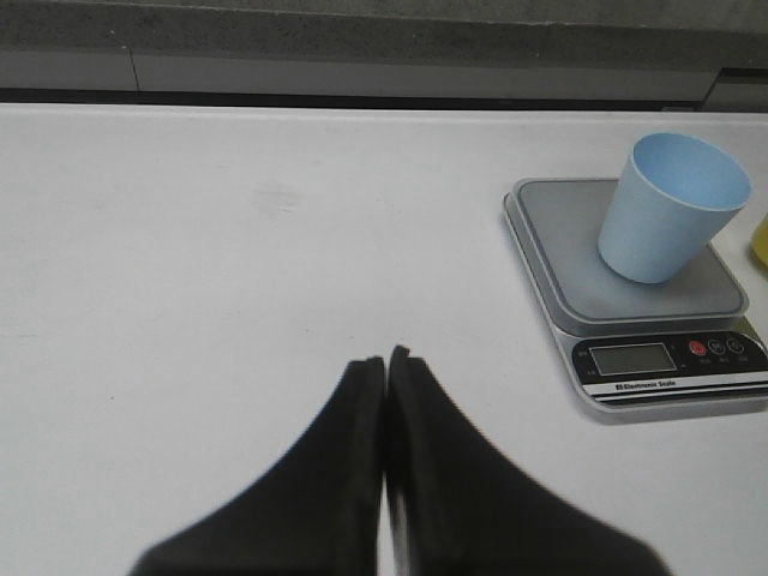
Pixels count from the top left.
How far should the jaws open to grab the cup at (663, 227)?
2.8 inches
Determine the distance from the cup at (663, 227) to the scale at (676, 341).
3.5 inches
